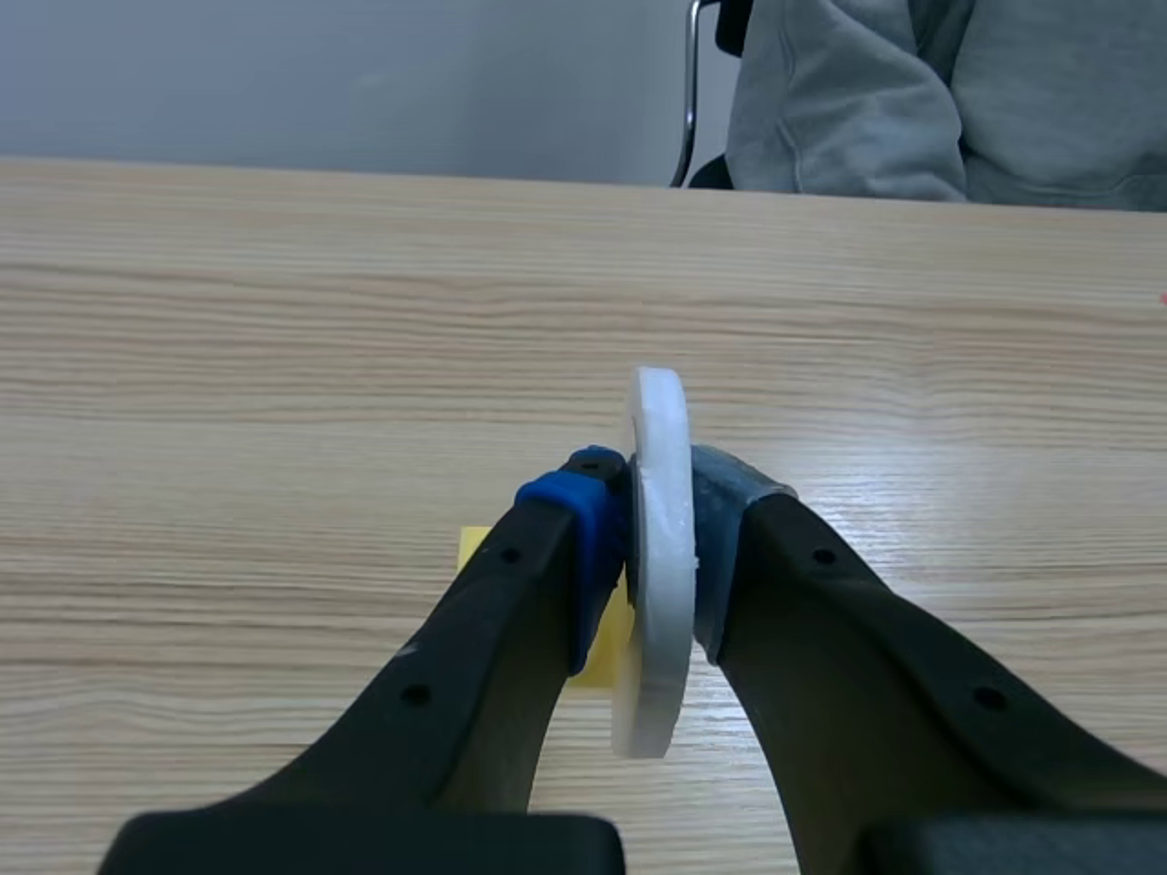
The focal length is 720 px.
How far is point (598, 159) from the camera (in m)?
0.923
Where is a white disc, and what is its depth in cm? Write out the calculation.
Position in the image: (659, 438)
Edges: (648, 756), (670, 371)
Size in pixels = √((670 - 648)² + (756 - 371)²) = 386 px
True size ≈ 6.0 cm
Distance from the camera = focal length · true size / size in pixels = 720 · 6.0 / 386 = 11.2 cm
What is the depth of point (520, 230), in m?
0.315
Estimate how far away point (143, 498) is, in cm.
23.1
